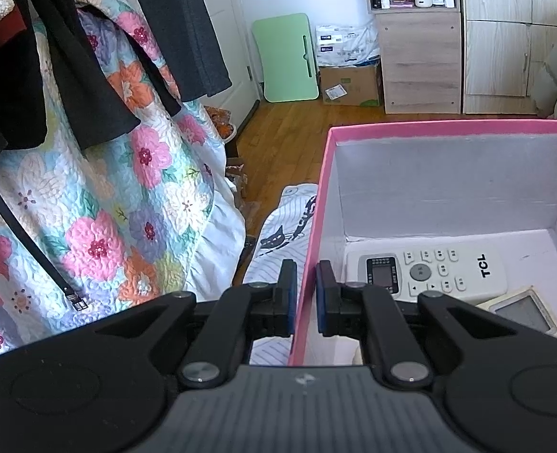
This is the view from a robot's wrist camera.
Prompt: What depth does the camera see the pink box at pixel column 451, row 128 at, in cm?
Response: 21.6 centimetres

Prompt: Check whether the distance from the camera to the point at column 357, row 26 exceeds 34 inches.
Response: Yes

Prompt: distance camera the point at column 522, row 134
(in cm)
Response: 20.4 centimetres

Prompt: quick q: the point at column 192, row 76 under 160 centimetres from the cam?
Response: Yes

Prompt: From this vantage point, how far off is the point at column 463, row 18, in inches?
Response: 54.5 inches

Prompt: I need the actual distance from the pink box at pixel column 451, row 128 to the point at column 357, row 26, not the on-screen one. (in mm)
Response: 2006 millimetres

